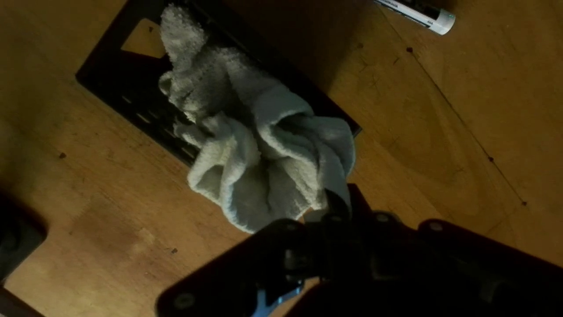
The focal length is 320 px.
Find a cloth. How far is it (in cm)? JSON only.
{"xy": [296, 139], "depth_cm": 16.8}
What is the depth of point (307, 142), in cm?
17.1
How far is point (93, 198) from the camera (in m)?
0.315
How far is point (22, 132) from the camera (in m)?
0.296
